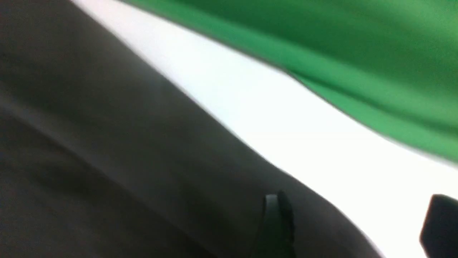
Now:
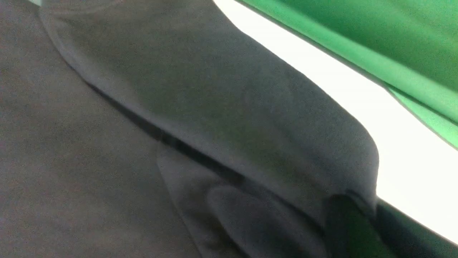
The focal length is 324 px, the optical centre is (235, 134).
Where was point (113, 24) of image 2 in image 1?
out of view
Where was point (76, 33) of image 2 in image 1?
out of view
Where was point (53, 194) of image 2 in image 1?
out of view
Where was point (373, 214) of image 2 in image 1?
on the gripper
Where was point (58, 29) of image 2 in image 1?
out of view
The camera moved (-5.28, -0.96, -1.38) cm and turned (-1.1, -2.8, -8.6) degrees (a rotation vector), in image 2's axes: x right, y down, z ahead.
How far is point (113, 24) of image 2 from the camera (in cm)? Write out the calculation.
Same point in image 1: out of view, so can't triangulate
Depth by eye ≈ 23.5 cm
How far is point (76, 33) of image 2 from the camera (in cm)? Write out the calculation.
Same point in image 1: out of view, so can't triangulate
Depth by eye ≈ 23.4 cm
